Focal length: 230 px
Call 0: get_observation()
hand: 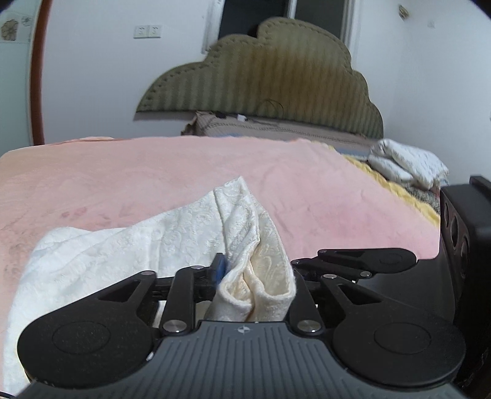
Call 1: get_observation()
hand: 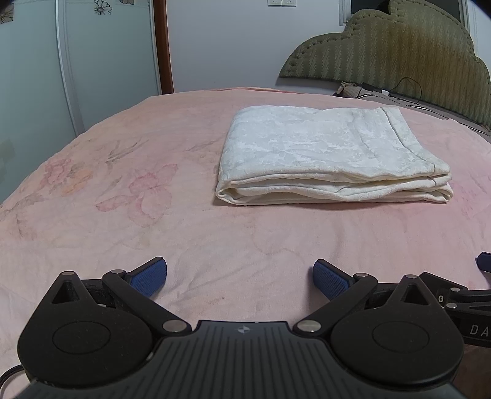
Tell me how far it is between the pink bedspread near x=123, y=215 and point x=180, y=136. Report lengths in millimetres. 184mm
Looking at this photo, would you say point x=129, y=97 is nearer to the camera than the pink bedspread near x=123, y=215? no
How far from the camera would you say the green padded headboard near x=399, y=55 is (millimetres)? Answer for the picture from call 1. 919mm
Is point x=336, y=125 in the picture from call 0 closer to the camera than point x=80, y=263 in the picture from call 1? no
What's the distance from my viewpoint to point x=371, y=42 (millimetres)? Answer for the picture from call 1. 929mm
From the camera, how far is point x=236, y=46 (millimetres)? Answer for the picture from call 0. 1151mm
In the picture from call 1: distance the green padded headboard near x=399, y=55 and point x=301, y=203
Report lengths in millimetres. 1475mm
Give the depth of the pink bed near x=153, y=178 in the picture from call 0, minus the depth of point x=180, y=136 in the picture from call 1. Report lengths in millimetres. 111mm
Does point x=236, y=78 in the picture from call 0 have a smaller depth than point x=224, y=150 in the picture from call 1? no
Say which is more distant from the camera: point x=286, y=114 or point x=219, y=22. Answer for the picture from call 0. point x=286, y=114
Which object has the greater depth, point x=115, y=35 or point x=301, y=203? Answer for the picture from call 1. point x=115, y=35
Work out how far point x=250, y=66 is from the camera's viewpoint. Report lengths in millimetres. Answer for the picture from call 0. 1238mm
